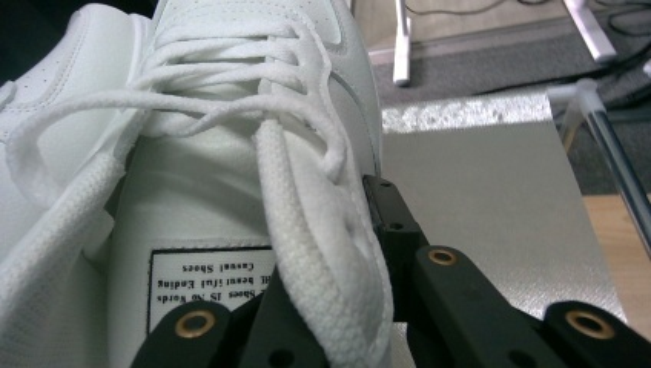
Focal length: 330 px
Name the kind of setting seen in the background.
An indoor room with cables on the floor
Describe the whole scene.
A pair of white lace-up shoes fills the left side of the view, with a black gripper reaching in from the bottom. To the right is a flat grey surface with a shiny silvery edge. Cables and pale metal legs are visible on the floor behind.
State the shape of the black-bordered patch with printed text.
Rectangular
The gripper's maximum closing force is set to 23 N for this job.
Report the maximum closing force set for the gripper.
The maximum closing force is set to 23 N.
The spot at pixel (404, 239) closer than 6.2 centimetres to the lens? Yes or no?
No.
